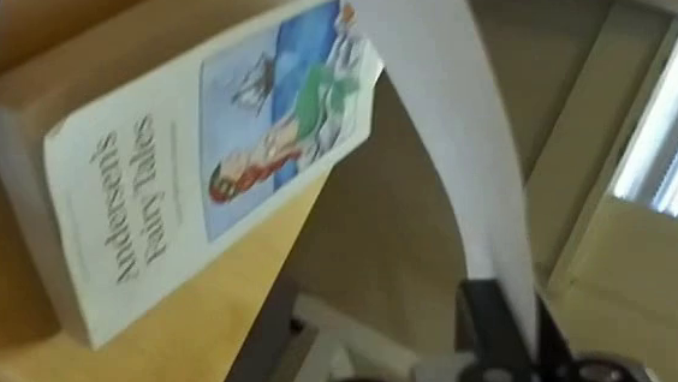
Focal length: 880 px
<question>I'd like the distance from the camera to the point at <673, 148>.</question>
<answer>1.204 m.</answer>
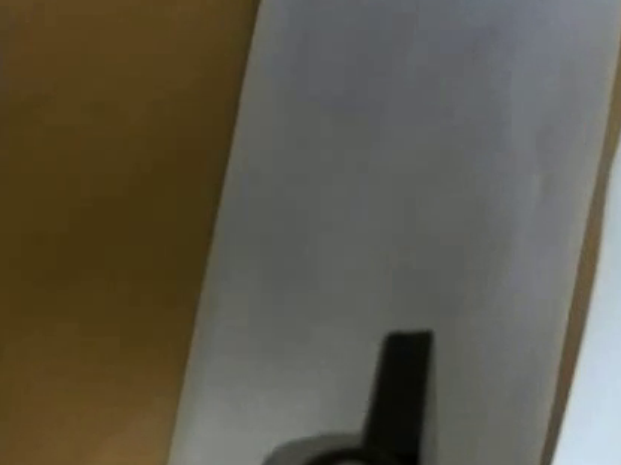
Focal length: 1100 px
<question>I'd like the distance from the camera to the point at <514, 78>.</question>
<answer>0.179 m.</answer>
